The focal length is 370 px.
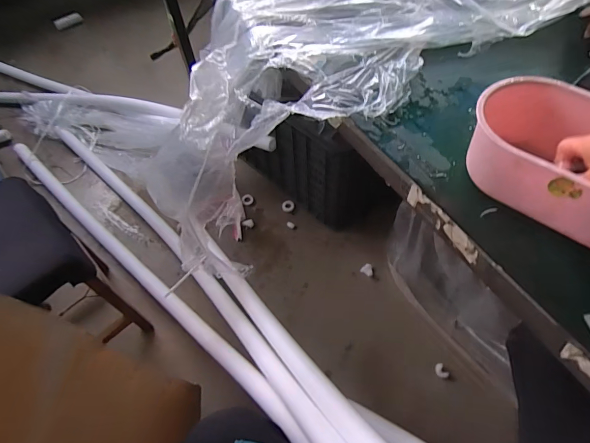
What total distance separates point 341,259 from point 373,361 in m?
0.326

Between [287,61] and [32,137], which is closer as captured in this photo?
[287,61]

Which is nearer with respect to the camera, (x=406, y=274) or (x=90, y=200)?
(x=406, y=274)

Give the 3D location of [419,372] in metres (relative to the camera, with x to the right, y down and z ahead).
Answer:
(0.348, 0.421, 0.997)

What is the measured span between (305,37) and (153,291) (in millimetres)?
821

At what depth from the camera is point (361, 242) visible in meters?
1.186

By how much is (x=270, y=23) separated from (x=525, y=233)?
20.90 inches

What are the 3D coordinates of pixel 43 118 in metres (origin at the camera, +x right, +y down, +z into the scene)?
(-0.921, -0.378, 1.412)

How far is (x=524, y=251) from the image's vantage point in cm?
38.9

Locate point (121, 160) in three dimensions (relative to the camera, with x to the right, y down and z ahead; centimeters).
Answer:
(-60.7, -21.5, 133.0)

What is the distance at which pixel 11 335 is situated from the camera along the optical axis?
1.475ft

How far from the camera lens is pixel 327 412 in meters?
0.597

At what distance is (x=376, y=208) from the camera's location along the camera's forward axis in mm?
1162

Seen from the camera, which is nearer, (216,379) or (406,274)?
(216,379)

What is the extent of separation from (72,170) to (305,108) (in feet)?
3.827

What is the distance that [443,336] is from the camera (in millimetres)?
1017

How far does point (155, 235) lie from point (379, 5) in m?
0.978

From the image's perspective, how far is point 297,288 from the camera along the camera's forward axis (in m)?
1.135

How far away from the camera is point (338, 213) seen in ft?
3.901

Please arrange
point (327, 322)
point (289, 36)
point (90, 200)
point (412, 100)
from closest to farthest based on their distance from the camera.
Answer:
point (412, 100) → point (289, 36) → point (327, 322) → point (90, 200)

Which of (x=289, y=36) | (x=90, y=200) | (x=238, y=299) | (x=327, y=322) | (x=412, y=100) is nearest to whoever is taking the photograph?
(x=412, y=100)

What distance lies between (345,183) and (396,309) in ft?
1.386

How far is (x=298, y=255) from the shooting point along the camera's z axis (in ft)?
3.892
